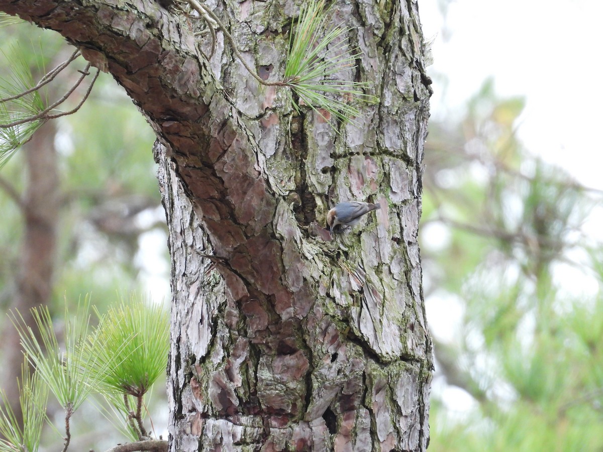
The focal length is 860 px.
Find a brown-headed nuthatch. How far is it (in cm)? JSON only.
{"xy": [348, 213], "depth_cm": 140.2}
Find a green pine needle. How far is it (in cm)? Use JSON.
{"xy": [60, 359], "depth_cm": 143.9}
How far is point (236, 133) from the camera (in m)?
1.203
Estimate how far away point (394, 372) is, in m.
1.392
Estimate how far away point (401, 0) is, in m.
1.581
